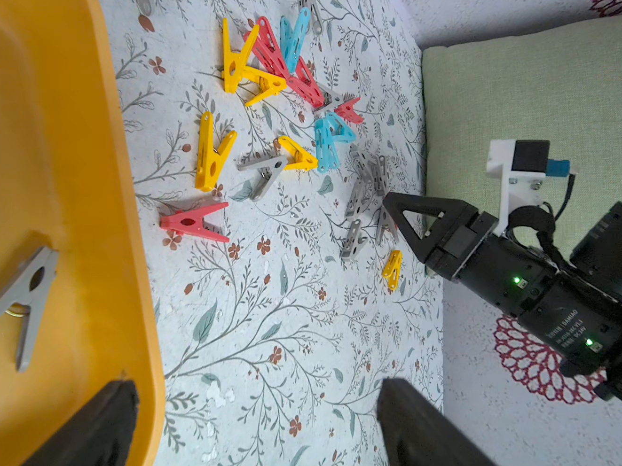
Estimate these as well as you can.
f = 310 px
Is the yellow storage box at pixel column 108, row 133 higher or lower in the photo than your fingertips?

Higher.

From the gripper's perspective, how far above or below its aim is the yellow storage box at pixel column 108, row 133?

Up by 5.6 cm.

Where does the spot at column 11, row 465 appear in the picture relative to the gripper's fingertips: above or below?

Below.

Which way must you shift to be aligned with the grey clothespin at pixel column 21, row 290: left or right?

Left.

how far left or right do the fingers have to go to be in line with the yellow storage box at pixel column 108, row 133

Left by 6.9 cm.

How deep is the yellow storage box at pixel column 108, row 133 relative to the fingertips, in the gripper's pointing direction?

7.8 cm.

